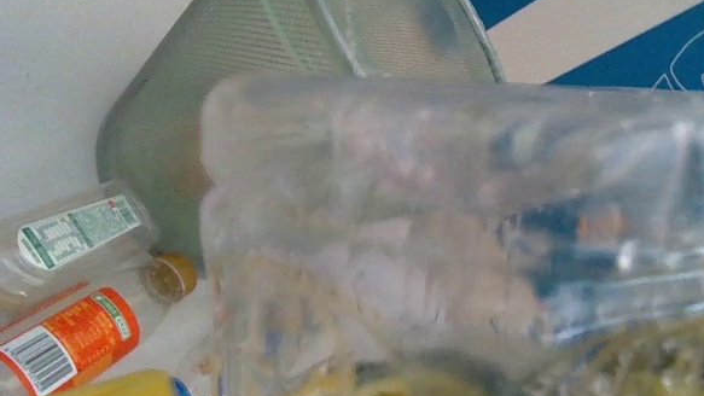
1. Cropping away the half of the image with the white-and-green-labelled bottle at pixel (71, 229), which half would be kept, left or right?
right
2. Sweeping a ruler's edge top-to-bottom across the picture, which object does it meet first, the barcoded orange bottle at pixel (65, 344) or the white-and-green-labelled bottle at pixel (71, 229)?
the white-and-green-labelled bottle
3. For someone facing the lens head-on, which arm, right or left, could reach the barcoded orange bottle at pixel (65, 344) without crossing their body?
right
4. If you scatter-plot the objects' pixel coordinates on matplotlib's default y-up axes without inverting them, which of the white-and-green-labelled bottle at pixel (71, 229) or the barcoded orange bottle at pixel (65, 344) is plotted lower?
the white-and-green-labelled bottle
